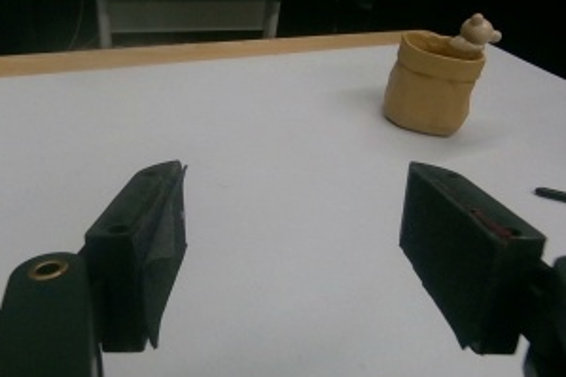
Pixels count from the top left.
(1) 120 millimeters: is the tan cup wider than that? Answer in JSON.
Solution: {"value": false}
(2) What's the range from the camera to the tan cup in millimeters? Answer in JSON.
Solution: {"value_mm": 362}
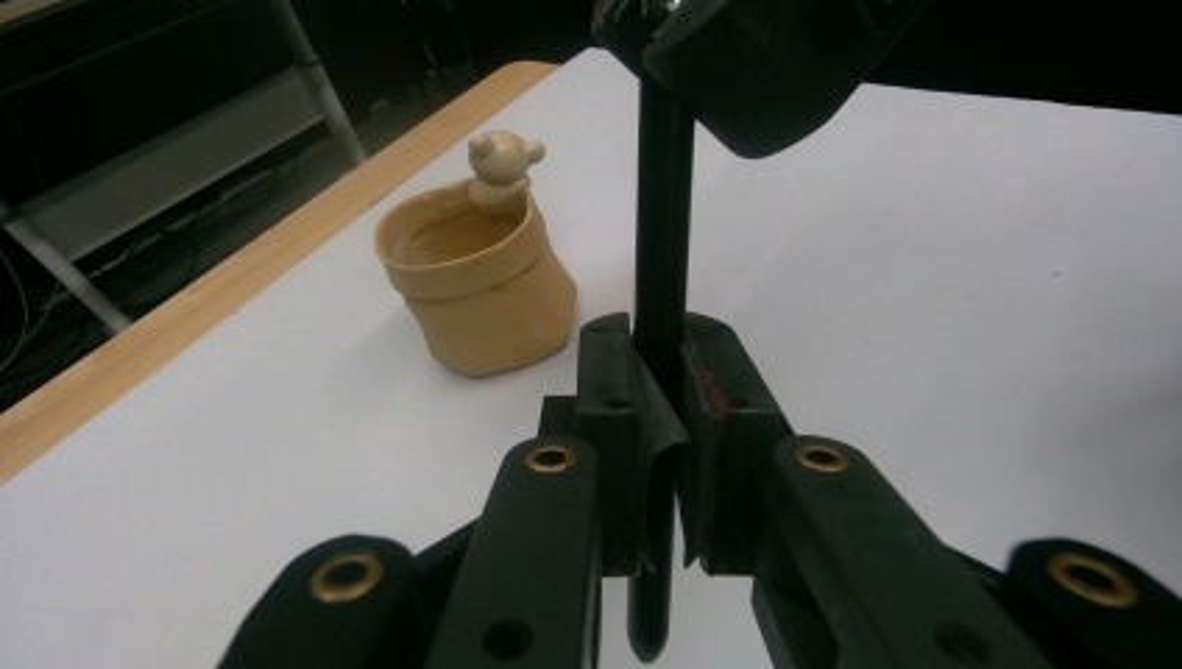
(3) What's the range from the camera to the tan cup in millimeters? Answer in JSON.
Solution: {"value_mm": 263}
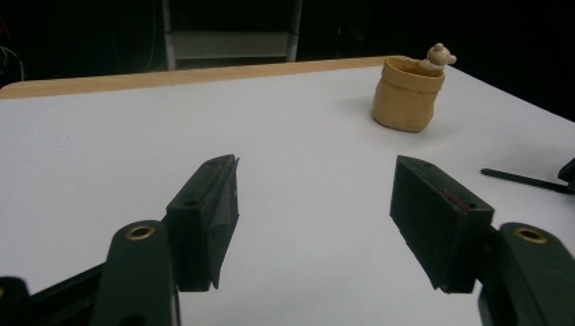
(4) What's the range from the camera to the tan cup in millimeters? Answer in JSON.
Solution: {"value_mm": 360}
